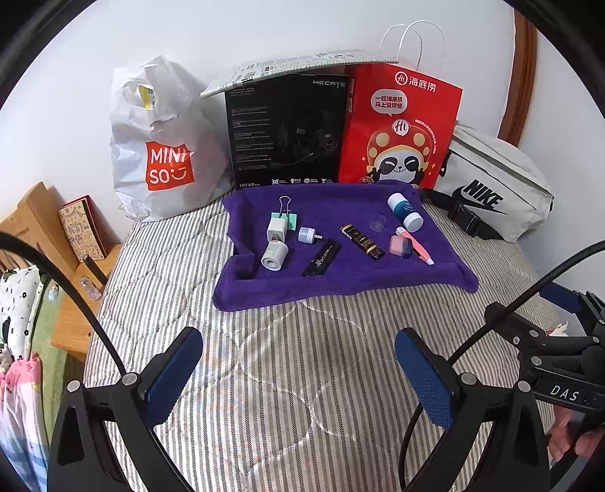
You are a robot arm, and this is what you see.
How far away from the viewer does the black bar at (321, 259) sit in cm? 31.8 cm
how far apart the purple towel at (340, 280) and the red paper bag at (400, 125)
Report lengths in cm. 31.7 cm
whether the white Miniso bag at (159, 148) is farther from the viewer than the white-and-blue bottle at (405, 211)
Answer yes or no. no
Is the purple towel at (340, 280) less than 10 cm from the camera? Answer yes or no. no
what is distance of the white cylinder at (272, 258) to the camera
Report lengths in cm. 29.8 cm
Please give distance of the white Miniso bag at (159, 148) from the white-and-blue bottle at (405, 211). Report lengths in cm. 42.5 cm
